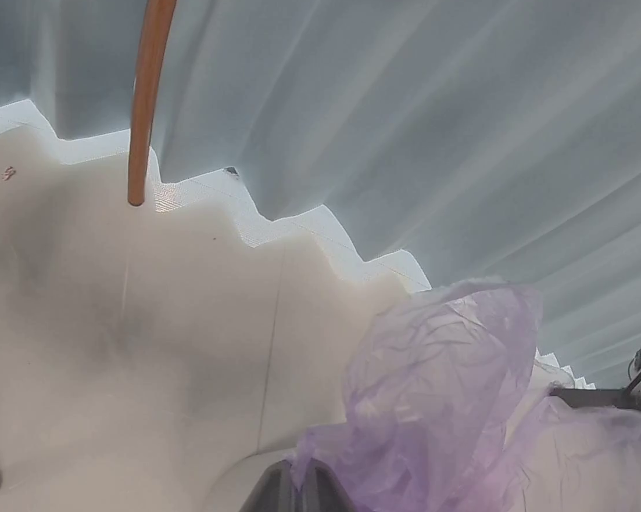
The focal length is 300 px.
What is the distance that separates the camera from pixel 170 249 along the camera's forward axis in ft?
1.387

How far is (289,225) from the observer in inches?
23.25

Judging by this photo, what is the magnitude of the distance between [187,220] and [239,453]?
1.189 feet

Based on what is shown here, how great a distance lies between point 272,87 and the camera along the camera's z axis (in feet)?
1.367

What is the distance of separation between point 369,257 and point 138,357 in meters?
0.434

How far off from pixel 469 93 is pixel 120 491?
0.661 m

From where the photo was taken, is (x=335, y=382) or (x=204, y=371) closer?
(x=204, y=371)

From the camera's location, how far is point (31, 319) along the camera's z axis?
0.856 ft

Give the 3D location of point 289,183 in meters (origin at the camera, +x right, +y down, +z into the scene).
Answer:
(-0.045, -0.110, 0.458)

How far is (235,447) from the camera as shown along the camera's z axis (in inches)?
12.18

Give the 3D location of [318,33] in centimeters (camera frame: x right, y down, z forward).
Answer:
(0.2, -28.7, 35.2)

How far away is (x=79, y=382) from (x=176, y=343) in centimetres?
13.0

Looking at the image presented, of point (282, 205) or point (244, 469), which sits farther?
point (282, 205)

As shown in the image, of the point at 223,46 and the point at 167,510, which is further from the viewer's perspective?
the point at 223,46

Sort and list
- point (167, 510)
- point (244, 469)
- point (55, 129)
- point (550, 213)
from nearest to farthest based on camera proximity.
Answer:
point (167, 510), point (244, 469), point (55, 129), point (550, 213)

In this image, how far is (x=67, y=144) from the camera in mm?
427

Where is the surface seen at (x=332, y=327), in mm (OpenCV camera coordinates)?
(22, 121, 503)

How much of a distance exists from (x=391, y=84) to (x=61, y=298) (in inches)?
19.42

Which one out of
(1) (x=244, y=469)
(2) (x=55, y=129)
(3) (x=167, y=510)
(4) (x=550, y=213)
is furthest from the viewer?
(4) (x=550, y=213)

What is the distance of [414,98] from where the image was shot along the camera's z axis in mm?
419

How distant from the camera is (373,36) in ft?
1.030

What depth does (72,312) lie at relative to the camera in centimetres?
29.6

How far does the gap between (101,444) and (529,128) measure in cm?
64.4
